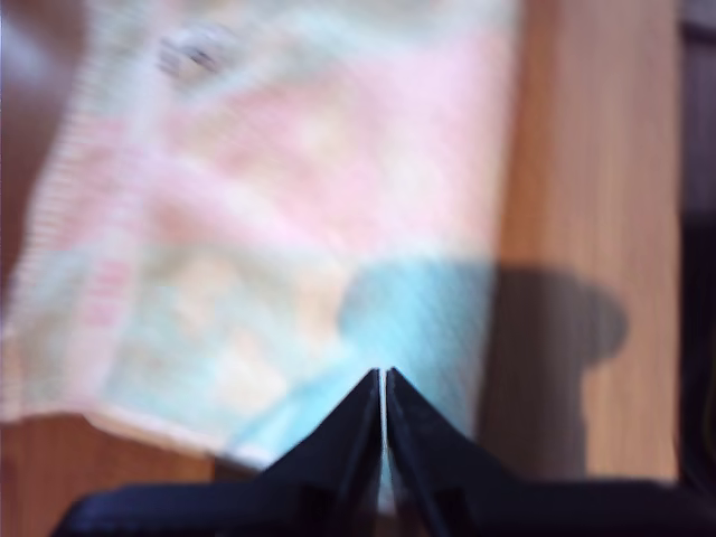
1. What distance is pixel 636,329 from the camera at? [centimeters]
around 15.2 cm
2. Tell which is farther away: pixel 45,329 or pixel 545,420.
pixel 45,329
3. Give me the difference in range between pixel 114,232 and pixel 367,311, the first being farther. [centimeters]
around 6.2 cm
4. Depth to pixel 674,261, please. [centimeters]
around 15.3 cm
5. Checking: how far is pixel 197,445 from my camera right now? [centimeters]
around 19.9 cm
